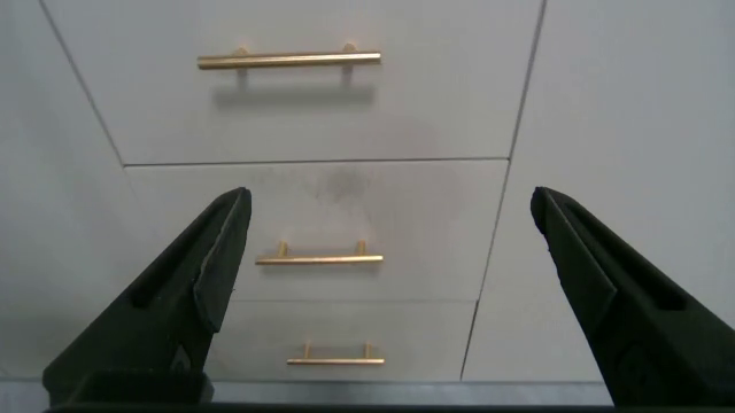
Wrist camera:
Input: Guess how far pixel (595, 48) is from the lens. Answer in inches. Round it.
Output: 13 inches.
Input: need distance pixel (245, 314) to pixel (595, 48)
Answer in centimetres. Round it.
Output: 57 centimetres.
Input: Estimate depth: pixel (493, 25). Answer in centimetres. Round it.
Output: 31 centimetres.
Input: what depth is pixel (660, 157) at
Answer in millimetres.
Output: 396 millimetres.
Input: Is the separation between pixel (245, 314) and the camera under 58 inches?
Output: Yes.
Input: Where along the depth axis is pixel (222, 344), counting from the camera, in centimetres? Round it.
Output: 66 centimetres.
